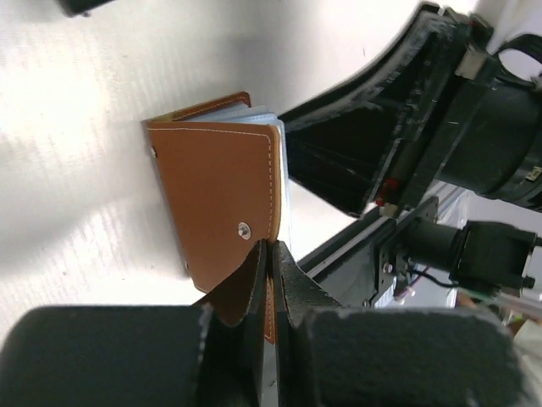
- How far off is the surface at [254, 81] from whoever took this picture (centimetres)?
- 22.2 centimetres.
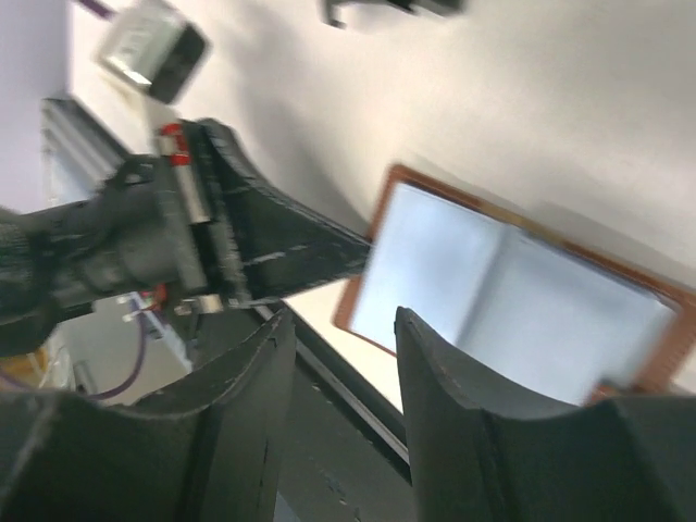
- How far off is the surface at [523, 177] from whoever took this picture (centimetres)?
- 19.7 centimetres.
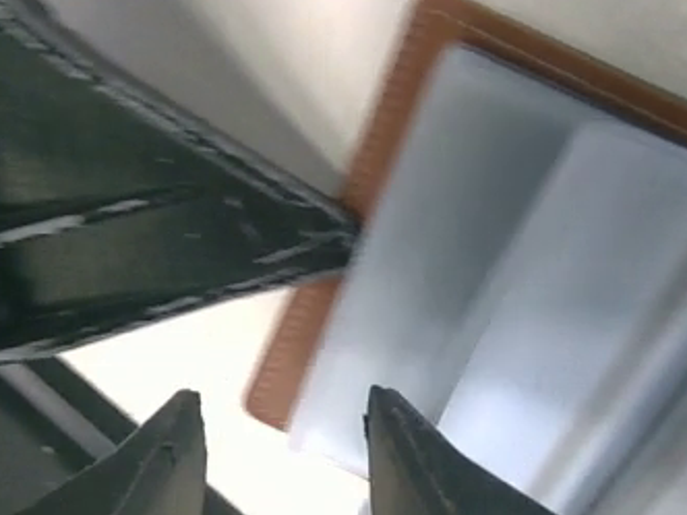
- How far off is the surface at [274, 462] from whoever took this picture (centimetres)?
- 21.6 centimetres.
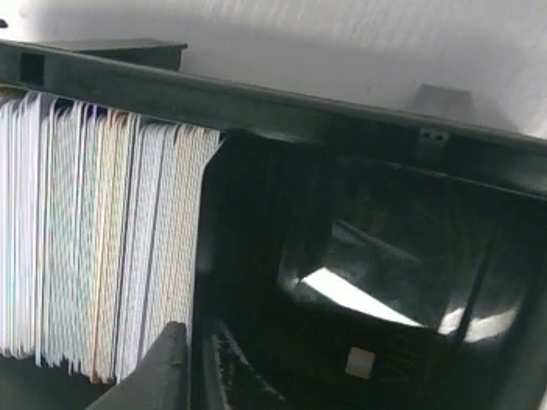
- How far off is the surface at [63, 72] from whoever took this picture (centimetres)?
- 13.8 centimetres.
